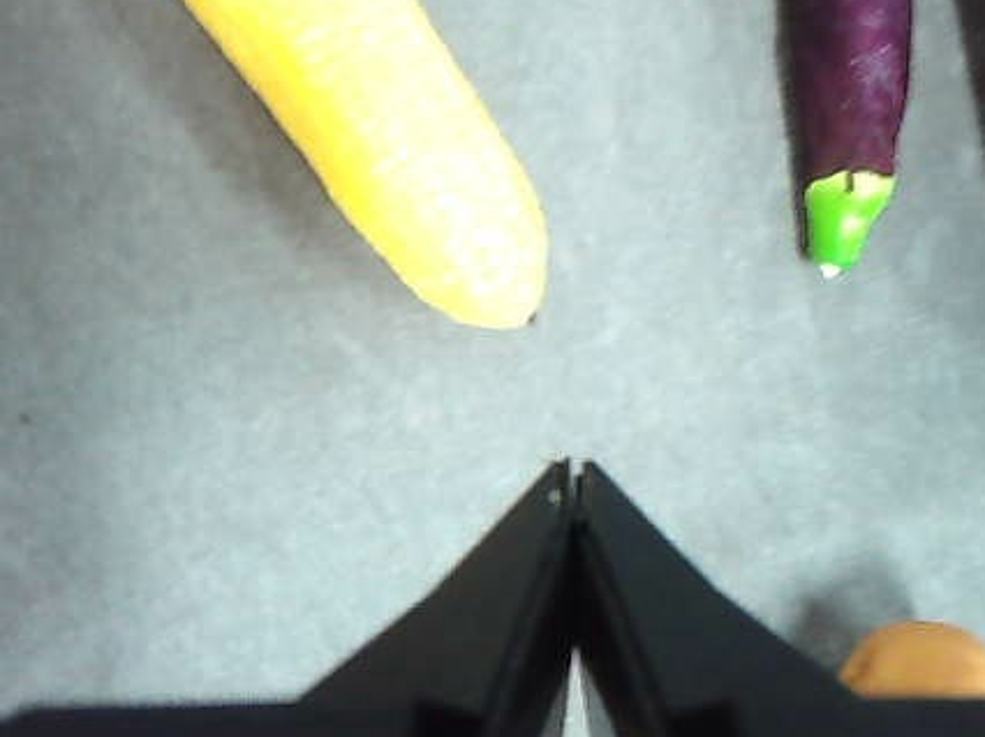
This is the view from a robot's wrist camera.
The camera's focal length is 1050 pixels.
Query: If the arm reached for the image centre instead of the yellow corn, which way would it be off from the yellow corn, right or left?
Result: right
Query: Seen from the wrist camera, if the arm fetches the yellow corn and brings it back to the gripper's starting point, is the trip out a move to the left?
Result: yes
